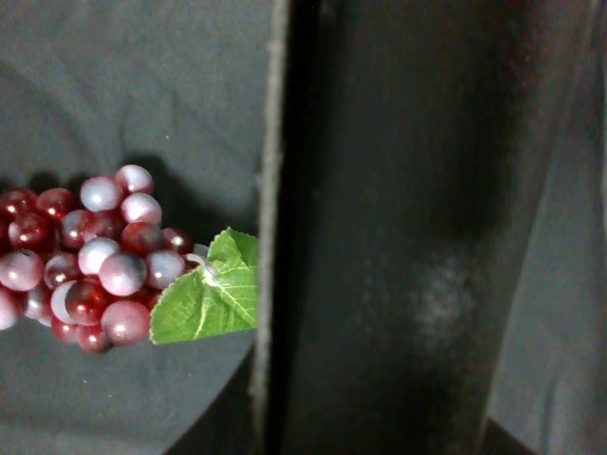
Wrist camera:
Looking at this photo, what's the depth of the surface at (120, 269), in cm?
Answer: About 23.1cm
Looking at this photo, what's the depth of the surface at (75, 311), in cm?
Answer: About 23.3cm
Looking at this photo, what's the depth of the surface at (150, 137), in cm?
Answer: About 29.8cm
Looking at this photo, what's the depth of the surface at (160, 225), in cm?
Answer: About 27.1cm
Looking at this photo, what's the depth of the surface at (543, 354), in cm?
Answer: About 28.7cm
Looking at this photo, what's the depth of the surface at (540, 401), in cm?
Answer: About 28.7cm
